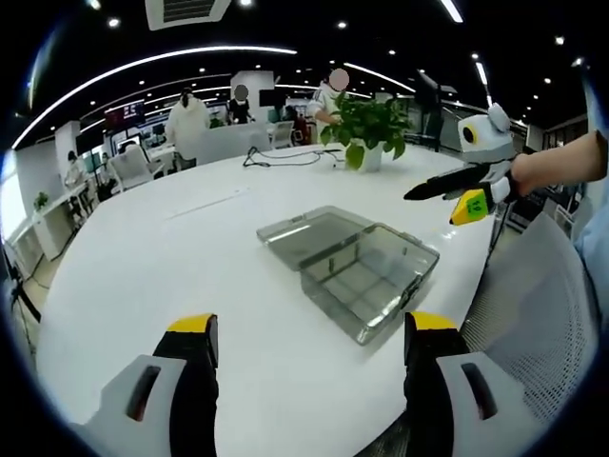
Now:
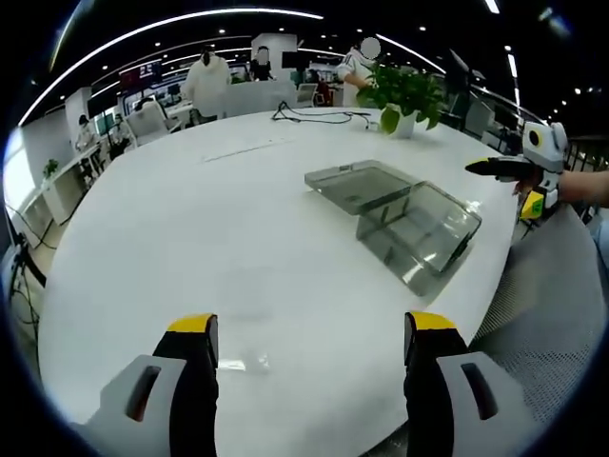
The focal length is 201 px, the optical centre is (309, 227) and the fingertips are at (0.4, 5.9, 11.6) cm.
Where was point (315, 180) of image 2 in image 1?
[266, 236]
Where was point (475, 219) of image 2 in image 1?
[432, 255]
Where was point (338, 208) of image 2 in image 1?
[284, 265]
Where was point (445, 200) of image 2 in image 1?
[399, 239]
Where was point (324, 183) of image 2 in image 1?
[274, 238]
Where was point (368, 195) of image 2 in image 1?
[314, 248]
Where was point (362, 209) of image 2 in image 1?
[300, 266]
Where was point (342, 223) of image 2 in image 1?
[291, 278]
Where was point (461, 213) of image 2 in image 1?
[417, 251]
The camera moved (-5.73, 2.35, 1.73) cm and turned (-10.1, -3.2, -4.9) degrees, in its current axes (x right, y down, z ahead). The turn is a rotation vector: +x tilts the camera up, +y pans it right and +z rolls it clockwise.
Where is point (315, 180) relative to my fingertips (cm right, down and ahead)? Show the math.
Match in image 1: (266, 236)
Lens distortion: small
Without the rotation = (266, 236) rotated by (10.1, 3.2, 4.9) degrees = (278, 197)
Parallax in x = 278 − 315 = -37 px
Pixels from centre = 278 − 309 = -31 px
Depth = (focal length × move right − pixels from centre × move ahead) / parallax = (201 × (-5.73) − (-31) × 1.73) / (-37) = (-1151.73 − (-53.63)) / (-37) = -1098.1 / (-37) = 29.7 cm
Right of the camera = (x − centre x) × depth / focal length = (315 − 309) × 29.7 / 201 = 0.9 cm
Down from the camera = (y − centre y) × depth / focal length = (180 − 227) × 29.7 / 201 = -6.9 cm
From the fingertips = (right, down, depth) − fingertips = (0.9, -6.9, 29.7) − (0.4, 5.9, 11.6) = (0.5, -12.8, 18.1) cm
Between the fingers? no
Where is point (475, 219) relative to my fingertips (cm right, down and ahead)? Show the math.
Match in image 1: (432, 255)
Lens distortion: too large to triangulate
Depth by eye ≈ 21.5 cm
Right of the camera ≈ 23.6 cm
Down from the camera ≈ -1.1 cm
From the fingertips = (right, down, depth) − fingertips = (23.6, -1.1, 21.5) − (0.4, 5.9, 11.6) = (23.2, -7.0, 9.9) cm
Between the fingers? no
